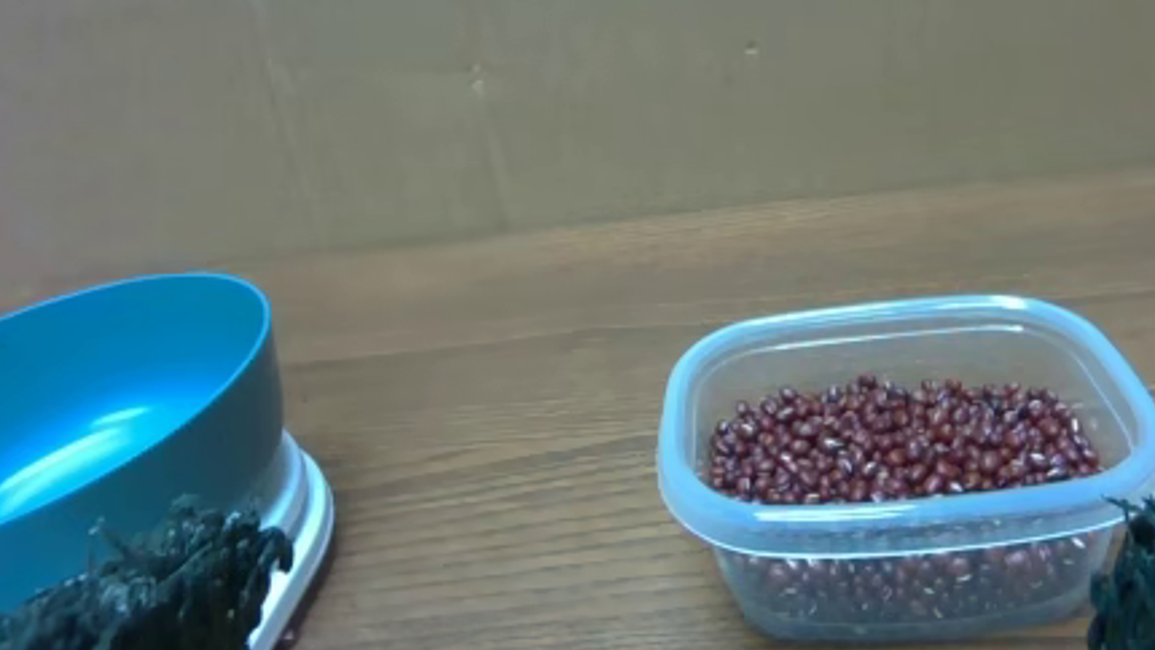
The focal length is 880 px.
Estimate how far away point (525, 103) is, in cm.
60.7
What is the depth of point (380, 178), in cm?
63.2
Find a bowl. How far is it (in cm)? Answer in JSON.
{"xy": [930, 568], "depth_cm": 25.4}
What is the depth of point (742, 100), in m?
0.602
